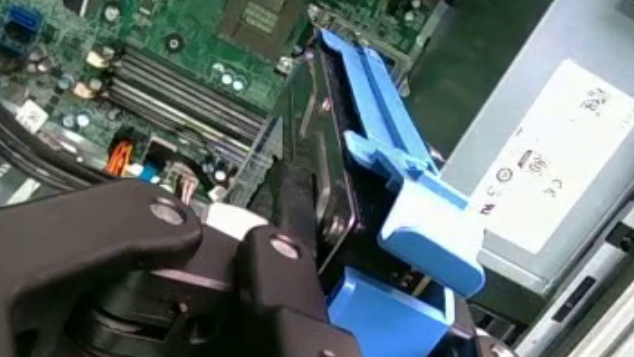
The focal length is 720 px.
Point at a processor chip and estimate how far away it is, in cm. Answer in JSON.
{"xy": [261, 15], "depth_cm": 41.3}
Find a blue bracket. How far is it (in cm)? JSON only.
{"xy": [430, 232], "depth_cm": 12.9}
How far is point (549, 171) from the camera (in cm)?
31.1
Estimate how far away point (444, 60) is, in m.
0.378
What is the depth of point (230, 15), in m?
0.412
